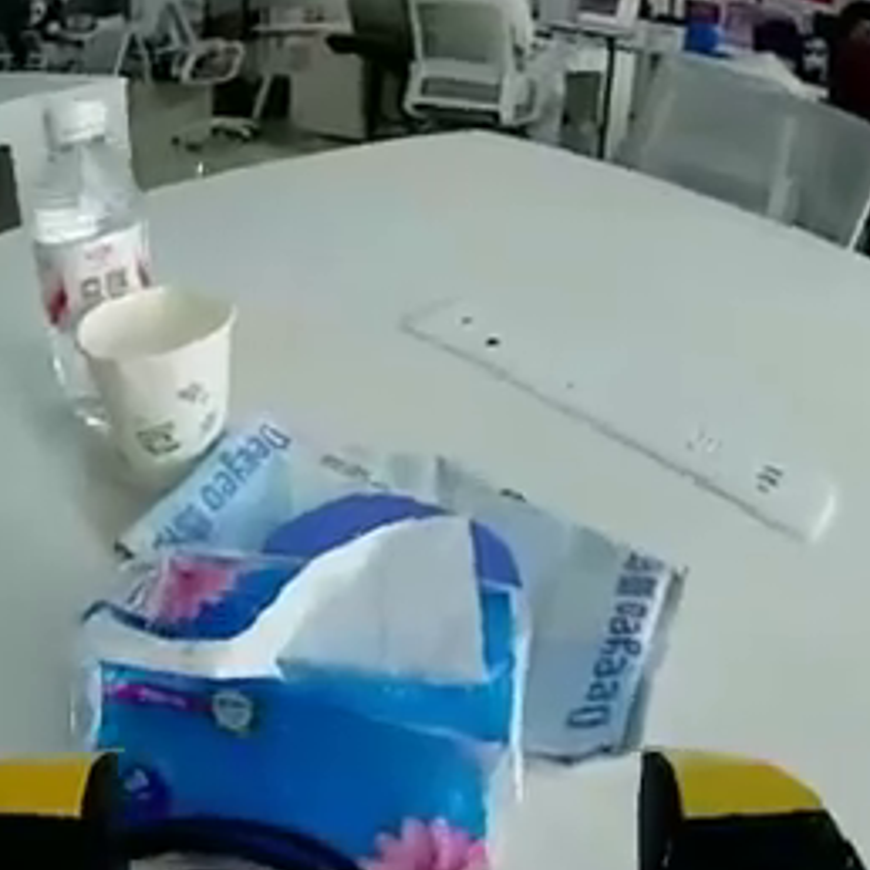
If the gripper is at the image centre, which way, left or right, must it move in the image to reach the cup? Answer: left
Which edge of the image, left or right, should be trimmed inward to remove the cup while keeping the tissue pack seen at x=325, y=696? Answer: left
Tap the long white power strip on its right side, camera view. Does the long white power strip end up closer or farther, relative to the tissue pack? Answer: closer
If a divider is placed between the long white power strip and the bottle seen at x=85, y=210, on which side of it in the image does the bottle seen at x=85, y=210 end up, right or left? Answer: left
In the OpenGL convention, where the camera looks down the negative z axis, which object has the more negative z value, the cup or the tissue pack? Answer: the cup
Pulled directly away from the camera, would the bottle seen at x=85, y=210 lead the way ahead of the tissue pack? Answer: yes
